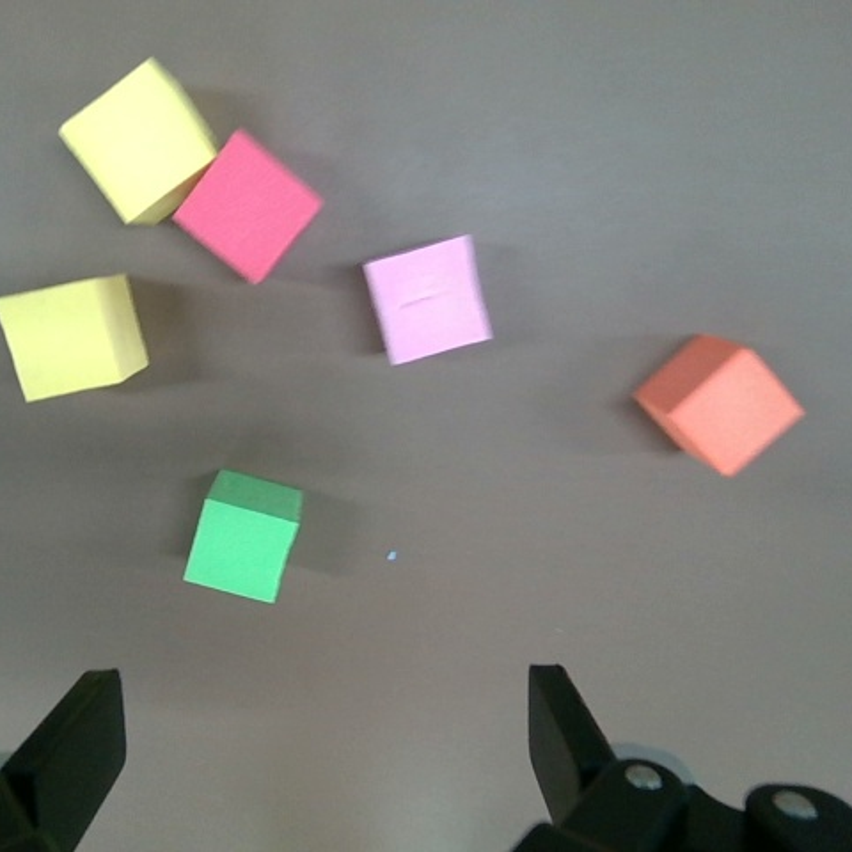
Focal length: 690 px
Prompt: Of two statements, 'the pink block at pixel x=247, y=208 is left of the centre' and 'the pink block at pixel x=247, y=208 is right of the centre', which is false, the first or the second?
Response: The second

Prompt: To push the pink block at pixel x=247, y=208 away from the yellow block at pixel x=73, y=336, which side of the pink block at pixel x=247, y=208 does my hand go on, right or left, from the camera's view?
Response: Left

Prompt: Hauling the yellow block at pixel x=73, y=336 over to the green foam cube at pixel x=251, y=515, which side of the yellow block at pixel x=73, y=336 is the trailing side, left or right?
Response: Left

